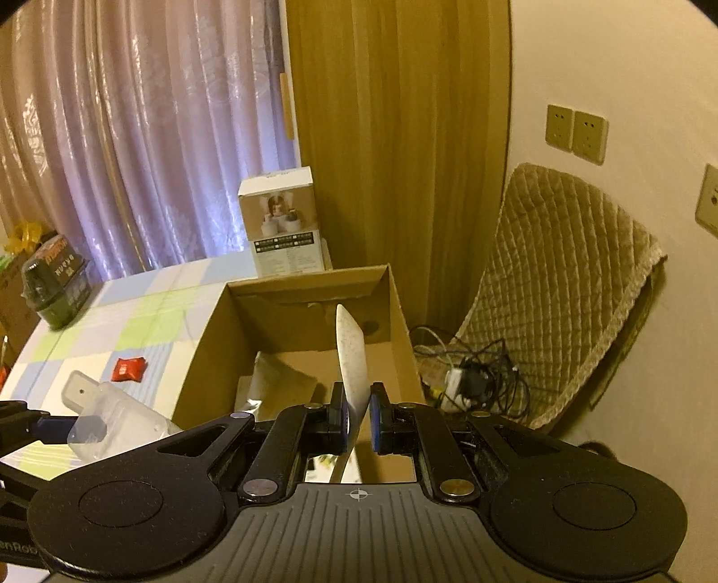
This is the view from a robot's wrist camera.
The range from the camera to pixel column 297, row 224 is 58 cm.
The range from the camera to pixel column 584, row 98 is 43 cm.
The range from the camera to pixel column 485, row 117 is 66 cm.
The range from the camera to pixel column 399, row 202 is 76 cm.
